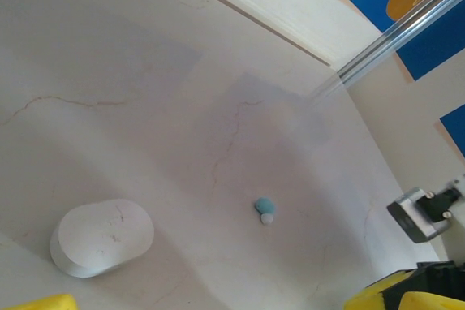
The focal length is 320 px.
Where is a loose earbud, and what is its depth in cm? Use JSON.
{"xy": [265, 210], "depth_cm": 32.4}
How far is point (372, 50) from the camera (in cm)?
80.4
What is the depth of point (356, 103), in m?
0.85
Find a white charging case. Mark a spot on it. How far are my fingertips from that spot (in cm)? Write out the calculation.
Where the fingertips would meet: pixel (237, 309), depth ~ 9.4 cm
White charging case: pixel (102, 237), depth ~ 18.0 cm
Ahead = object depth - fingertip depth = 18.0 - 9.4 = 8.6 cm
Right of the fingertips ~ -7.5 cm
Down from the fingertips ~ -0.8 cm
Total distance = sqrt(ahead**2 + right**2 + down**2) = sqrt(8.6**2 + (-7.5)**2 + (-0.8)**2) = 11.4 cm
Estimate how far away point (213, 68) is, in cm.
41.2
